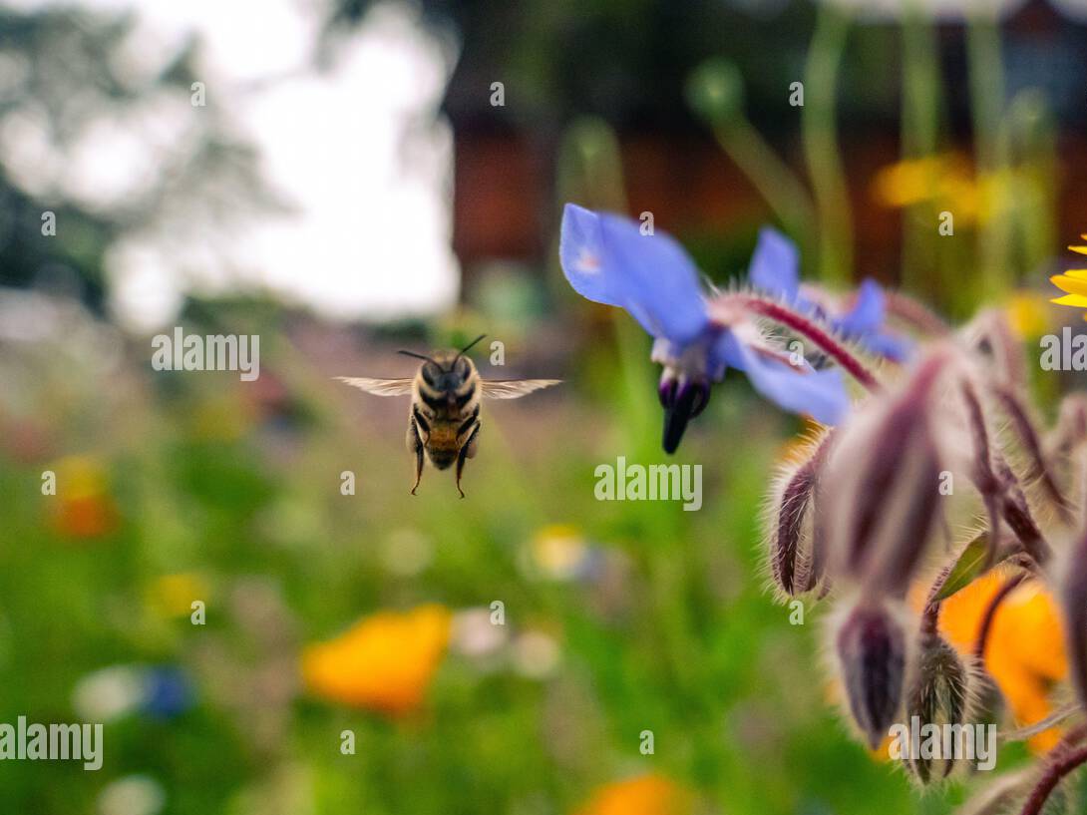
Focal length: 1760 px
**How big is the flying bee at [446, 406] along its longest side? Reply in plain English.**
The longest side of the flying bee at [446, 406] is approximately 0.9 inches.

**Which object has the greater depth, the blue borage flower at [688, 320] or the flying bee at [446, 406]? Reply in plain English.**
Of the blue borage flower at [688, 320] and the flying bee at [446, 406], the more remote from the camera is the flying bee.

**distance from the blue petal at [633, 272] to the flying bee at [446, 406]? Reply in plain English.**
The actual distance between the blue petal at [633, 272] and the flying bee at [446, 406] is close to 2.4 inches.

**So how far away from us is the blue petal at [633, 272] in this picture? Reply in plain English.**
Relative to the camera, the blue petal at [633, 272] sits at a depth of 4.4 inches.

